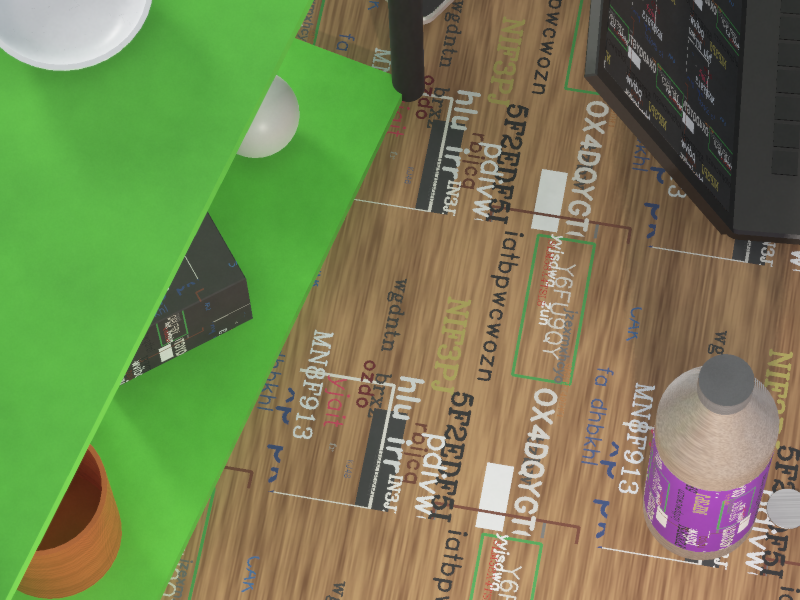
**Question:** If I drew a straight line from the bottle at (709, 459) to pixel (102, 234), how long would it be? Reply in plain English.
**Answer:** The segment joining the bottle at (709, 459) and pixel (102, 234) has a length of 0.36 m.

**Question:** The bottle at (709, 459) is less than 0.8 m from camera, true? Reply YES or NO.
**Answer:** NO.

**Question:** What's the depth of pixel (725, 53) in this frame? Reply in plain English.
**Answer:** The camera is separated from pixel (725, 53) by 1.85 m.

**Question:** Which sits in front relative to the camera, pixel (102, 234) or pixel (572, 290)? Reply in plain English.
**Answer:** Between pixel (102, 234) and pixel (572, 290), the one that comes first in depth is pixel (102, 234).

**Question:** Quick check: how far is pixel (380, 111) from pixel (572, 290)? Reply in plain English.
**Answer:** The segment joining pixel (380, 111) and pixel (572, 290) has a length of 0.17 m.

